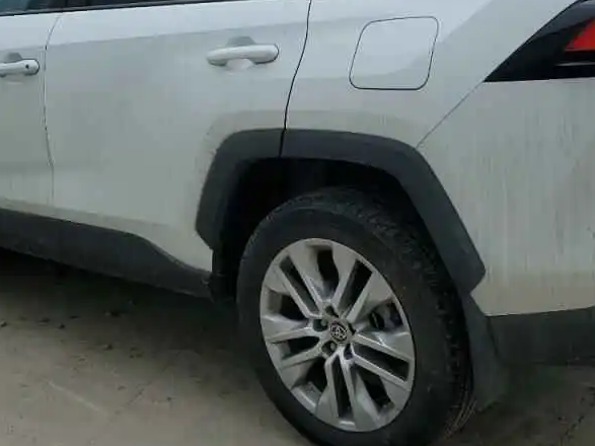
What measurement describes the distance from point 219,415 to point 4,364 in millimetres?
1000

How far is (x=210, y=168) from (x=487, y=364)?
1018 mm

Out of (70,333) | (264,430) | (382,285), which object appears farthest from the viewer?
(70,333)

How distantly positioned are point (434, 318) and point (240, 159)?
750 millimetres

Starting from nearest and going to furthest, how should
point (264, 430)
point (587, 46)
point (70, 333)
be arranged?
point (587, 46), point (264, 430), point (70, 333)

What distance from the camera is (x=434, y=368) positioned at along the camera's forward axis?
2.81 m

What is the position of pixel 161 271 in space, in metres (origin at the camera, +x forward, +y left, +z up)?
(3.49, 0.45, -0.16)

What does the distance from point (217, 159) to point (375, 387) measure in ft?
2.67

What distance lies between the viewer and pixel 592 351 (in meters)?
2.61

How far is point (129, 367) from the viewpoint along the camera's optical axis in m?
3.94

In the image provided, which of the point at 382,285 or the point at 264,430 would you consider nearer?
the point at 382,285

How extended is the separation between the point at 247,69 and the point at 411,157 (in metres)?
0.63

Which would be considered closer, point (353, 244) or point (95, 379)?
point (353, 244)

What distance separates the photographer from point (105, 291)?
4.71 m

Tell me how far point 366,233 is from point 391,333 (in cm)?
29

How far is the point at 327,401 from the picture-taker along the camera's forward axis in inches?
123

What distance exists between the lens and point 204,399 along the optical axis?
3.64 meters

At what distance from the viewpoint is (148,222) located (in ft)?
11.3

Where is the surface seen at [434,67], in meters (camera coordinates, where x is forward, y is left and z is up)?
(2.60, -0.35, 0.39)

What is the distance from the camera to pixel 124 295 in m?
4.65

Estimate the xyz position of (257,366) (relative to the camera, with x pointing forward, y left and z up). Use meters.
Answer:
(3.27, 0.12, -0.44)

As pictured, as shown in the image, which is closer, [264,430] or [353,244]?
[353,244]

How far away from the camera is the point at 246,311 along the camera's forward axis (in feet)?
10.6
